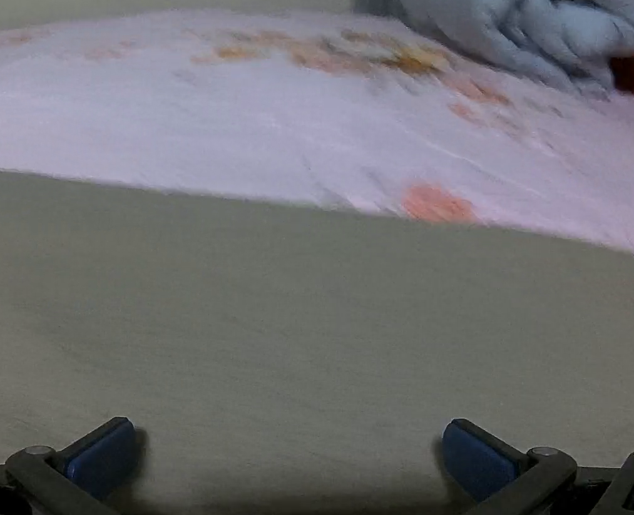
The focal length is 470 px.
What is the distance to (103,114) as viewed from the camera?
1.438 ft

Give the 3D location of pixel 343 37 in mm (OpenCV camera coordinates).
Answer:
(59, -458, 883)

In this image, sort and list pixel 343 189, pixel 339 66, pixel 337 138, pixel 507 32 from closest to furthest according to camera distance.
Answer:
pixel 343 189
pixel 337 138
pixel 339 66
pixel 507 32

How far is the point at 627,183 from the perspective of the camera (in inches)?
18.85

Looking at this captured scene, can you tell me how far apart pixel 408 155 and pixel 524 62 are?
26.22 inches

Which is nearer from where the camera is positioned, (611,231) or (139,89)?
(611,231)

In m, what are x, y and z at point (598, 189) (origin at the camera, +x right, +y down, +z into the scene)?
(0.304, -0.081, 0.432)

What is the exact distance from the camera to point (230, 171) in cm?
34.7

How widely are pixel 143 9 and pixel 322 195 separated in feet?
5.221

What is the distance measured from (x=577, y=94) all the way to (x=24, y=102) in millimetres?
1018

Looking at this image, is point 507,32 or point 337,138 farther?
point 507,32

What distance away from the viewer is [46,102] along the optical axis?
1.560ft

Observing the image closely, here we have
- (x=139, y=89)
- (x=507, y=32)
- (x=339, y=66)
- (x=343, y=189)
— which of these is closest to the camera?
(x=343, y=189)

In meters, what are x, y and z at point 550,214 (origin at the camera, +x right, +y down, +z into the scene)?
(0.195, -0.040, 0.352)

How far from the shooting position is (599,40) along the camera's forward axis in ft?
2.626

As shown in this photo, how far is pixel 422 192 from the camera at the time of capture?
344mm

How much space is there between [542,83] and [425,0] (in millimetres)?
372

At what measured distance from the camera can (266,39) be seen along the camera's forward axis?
779mm

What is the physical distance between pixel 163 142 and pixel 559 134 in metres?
0.506

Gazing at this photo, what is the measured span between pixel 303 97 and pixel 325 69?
5.87 inches

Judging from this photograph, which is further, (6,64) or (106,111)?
(6,64)

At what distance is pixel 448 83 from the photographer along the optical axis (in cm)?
66.3

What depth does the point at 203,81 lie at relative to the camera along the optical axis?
1.765 ft
